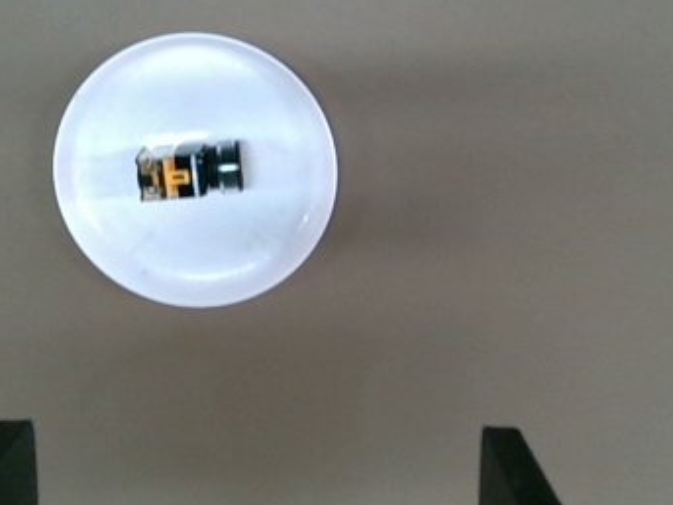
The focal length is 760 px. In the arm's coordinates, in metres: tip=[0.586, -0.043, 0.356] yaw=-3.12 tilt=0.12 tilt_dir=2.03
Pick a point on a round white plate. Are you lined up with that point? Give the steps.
Round white plate: at (216, 248)
Going straight down, the gripper lands at: (266, 142)
Gap right in the image ~ -0.037 m
Gap up in the image ~ -0.073 m
Image right, in the arm's axes = (cos(yaw), sin(yaw)) = (cos(-3.12), sin(-3.12)) = (-1.000, -0.022)
Image up, in the arm's axes = (-sin(yaw), cos(yaw)) = (0.022, -1.000)
Move = gap right * image right + gap up * image up = -0.037 * (-1.000, -0.022) + (-0.073) * (0.022, -1.000) = (0.035, 0.074) m
Goal = tip + move = (0.586, -0.043) + (0.035, 0.074) = (0.621, 0.031) m
Distance to move = sqrt(0.035**2 + 0.074**2) = 0.082 m
Lined up (within 0.02 m)? 0.082 >= 0.02, so no
